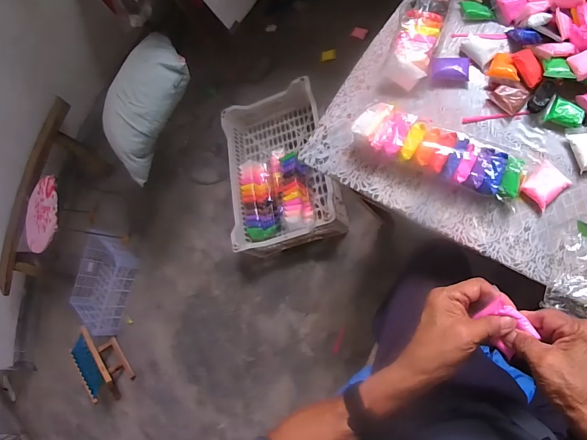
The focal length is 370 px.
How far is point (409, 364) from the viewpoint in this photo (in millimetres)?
315

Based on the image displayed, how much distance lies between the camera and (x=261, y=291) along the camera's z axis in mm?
1218

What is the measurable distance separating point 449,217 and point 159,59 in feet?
3.121

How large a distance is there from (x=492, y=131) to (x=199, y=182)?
128.2 cm

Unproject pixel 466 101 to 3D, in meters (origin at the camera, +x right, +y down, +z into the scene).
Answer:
(0.259, -0.187, 0.497)

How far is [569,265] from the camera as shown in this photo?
0.390m

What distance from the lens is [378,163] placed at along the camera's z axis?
53.9cm

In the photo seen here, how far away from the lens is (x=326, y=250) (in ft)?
3.853

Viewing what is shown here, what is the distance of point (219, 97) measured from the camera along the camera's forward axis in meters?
1.632

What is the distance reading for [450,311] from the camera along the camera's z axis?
0.315 meters

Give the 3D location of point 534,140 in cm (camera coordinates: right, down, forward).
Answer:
(34.7, -12.0, 44.1)

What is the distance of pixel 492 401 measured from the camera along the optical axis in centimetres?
41.2

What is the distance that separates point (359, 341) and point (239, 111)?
918mm

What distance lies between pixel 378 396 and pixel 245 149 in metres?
1.184

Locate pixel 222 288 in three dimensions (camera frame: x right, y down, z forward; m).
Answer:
(-0.263, 0.240, 1.286)

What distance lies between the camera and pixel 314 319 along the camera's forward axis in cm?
114.8

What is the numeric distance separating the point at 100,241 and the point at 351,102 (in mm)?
1423
